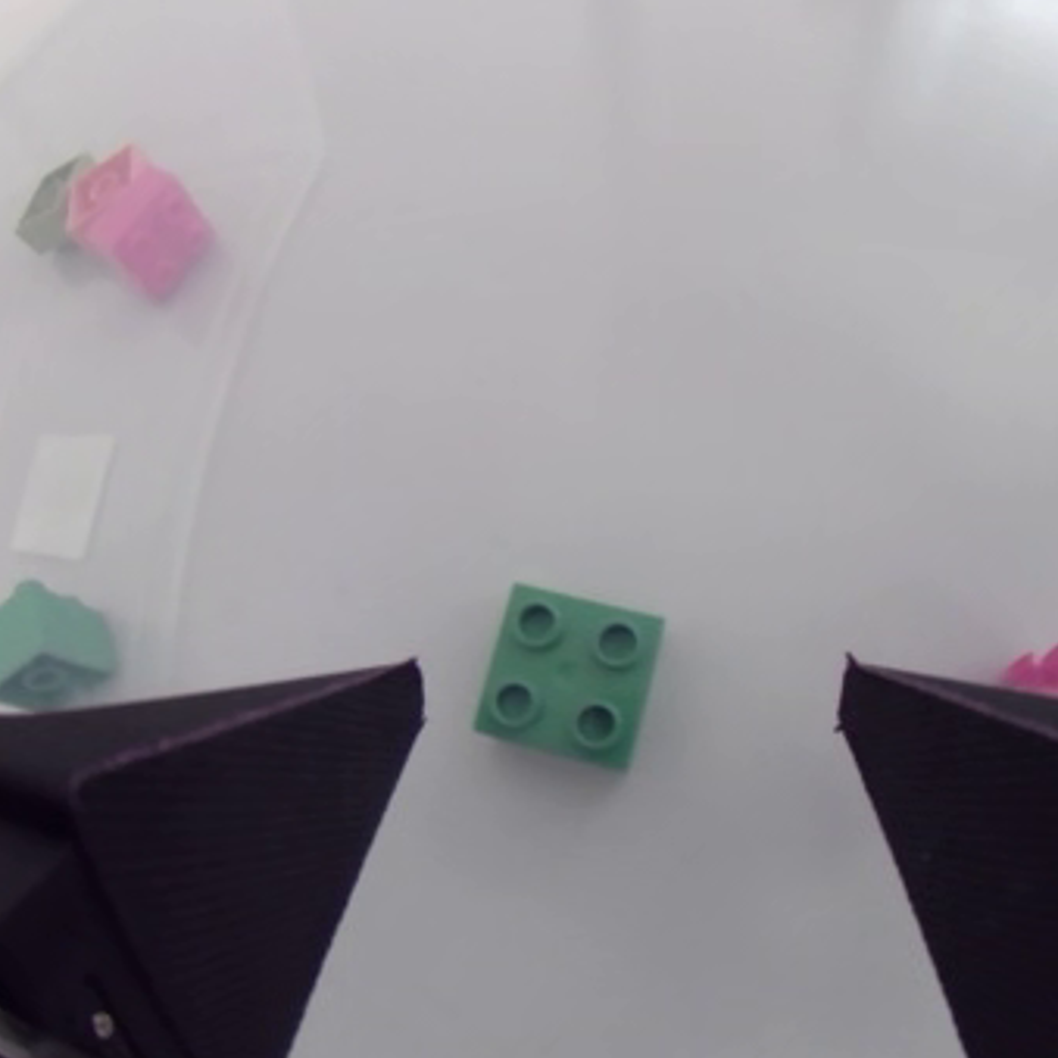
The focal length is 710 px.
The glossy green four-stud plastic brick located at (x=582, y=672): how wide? About 3.1 centimeters.
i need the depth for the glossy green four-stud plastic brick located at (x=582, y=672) About 13.3 centimeters.
